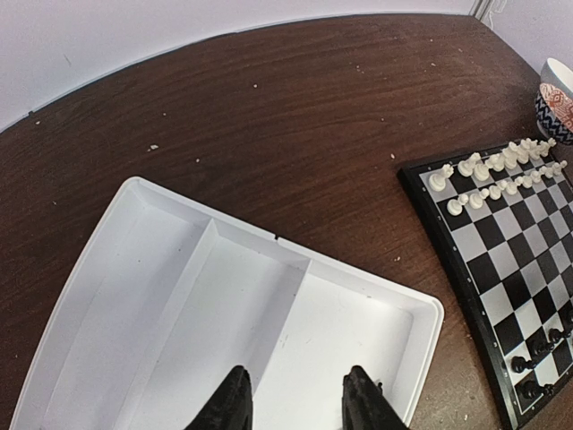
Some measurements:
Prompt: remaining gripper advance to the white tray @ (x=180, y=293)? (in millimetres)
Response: 117 millimetres.

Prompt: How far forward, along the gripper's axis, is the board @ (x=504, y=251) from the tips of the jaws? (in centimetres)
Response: 15.4 centimetres.

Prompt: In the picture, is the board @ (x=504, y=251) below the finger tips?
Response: No.

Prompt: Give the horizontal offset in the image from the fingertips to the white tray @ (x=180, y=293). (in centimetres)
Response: 9.3 centimetres to the left.

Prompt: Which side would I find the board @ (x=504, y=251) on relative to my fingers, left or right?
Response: Right.

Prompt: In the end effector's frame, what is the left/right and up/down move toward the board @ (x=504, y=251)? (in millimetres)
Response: 205 millimetres to the right / 41 millimetres down.

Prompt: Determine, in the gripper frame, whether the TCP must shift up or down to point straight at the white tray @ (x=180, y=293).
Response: Down.

